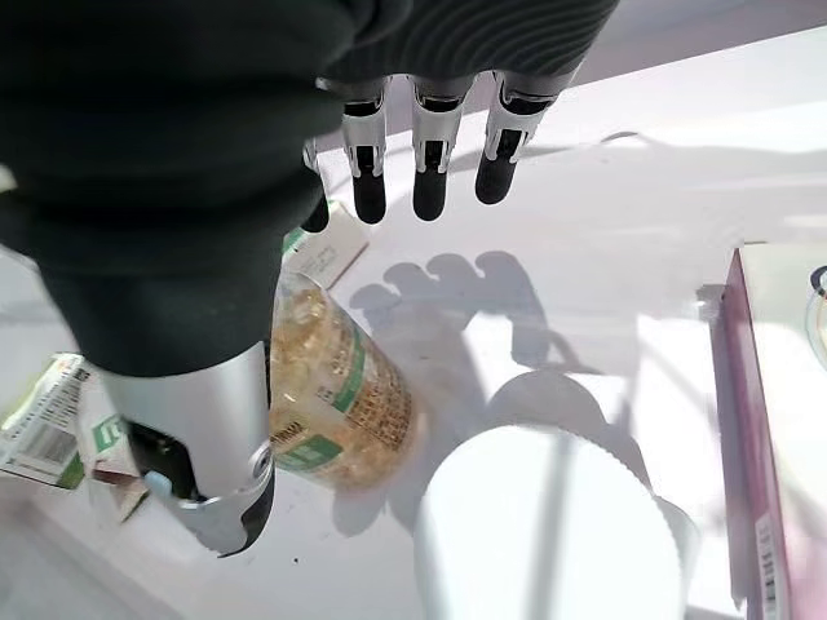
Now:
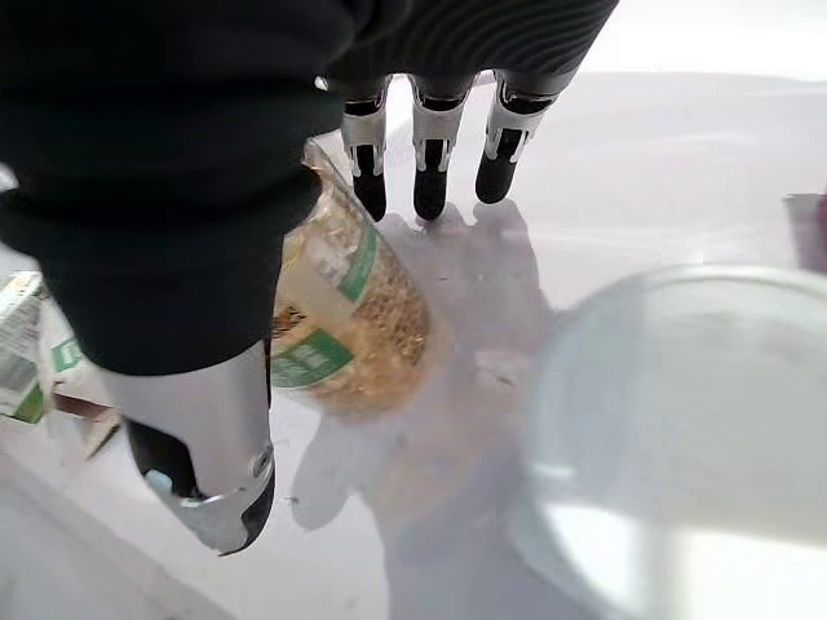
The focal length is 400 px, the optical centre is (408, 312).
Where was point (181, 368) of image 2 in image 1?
on the gripper
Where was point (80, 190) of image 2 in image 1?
on the gripper
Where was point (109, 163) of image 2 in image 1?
on the gripper
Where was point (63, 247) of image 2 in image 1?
on the gripper
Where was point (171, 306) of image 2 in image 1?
on the gripper
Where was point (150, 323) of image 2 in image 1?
on the gripper
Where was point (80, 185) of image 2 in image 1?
on the gripper
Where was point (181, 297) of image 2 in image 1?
on the gripper
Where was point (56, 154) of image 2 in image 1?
on the gripper
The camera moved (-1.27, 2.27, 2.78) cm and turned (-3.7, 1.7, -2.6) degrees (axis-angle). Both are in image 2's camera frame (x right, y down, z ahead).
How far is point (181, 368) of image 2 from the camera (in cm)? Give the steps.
In image 1: it moves with the camera, so can't triangulate
Estimated depth ≈ 5.6 cm
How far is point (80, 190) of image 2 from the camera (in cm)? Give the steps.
In image 1: it moves with the camera, so can't triangulate
Estimated depth ≈ 4.3 cm
